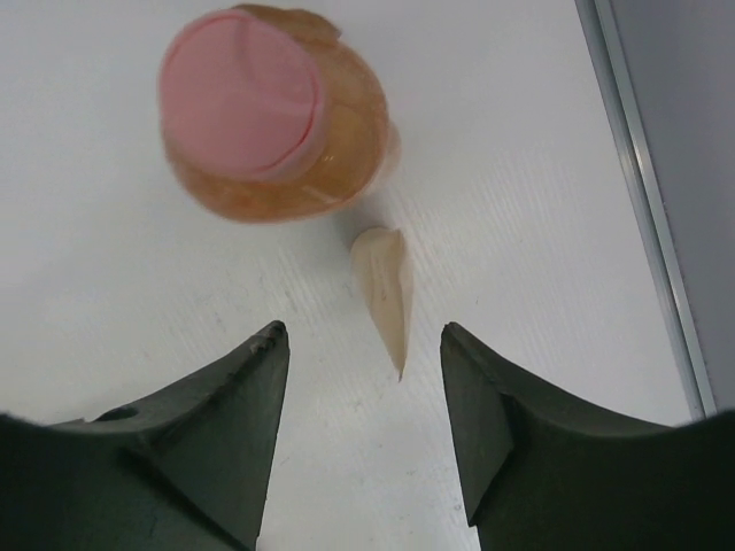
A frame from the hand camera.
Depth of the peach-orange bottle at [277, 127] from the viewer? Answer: 8.4cm.
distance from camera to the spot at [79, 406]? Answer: 30.4cm.
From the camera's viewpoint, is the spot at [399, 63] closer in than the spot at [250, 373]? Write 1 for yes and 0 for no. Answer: 0
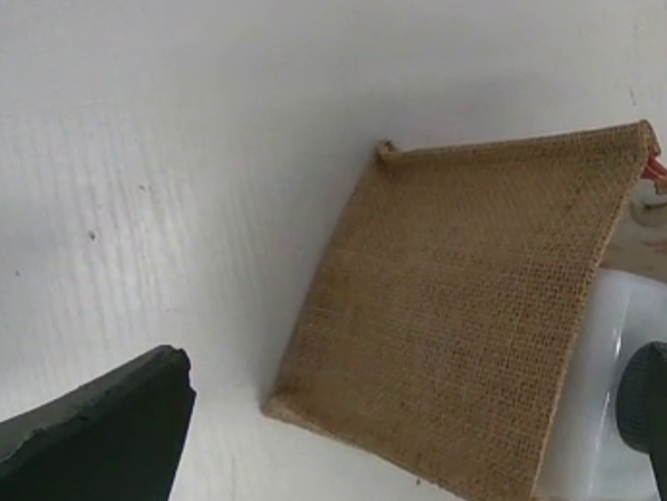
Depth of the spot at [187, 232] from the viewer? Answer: 32.0cm.
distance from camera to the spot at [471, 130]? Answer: 39.8cm.
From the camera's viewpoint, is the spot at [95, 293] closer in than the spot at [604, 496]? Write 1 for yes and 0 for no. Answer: 0
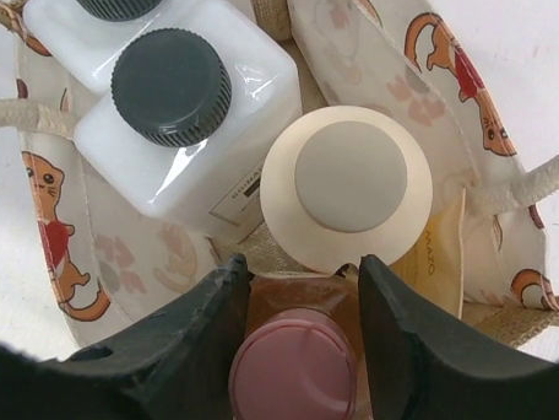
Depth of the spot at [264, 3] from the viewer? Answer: 27.0cm.
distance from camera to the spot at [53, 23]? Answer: 17.1cm.
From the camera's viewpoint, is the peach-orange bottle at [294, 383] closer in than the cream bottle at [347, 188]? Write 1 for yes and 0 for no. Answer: 1
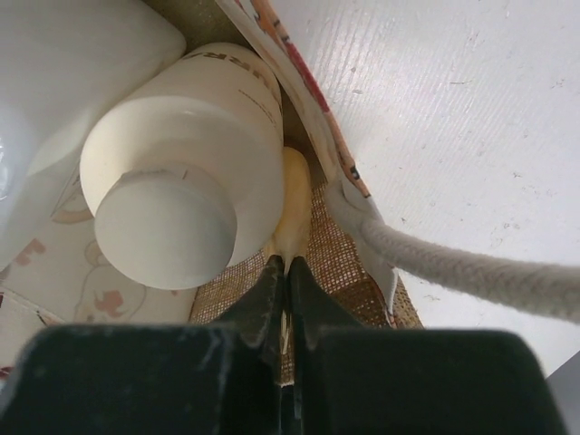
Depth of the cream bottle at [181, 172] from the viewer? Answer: 9.4cm.
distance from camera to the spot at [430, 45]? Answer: 21.3cm.
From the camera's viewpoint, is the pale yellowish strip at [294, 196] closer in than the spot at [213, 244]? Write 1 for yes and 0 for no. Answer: 0
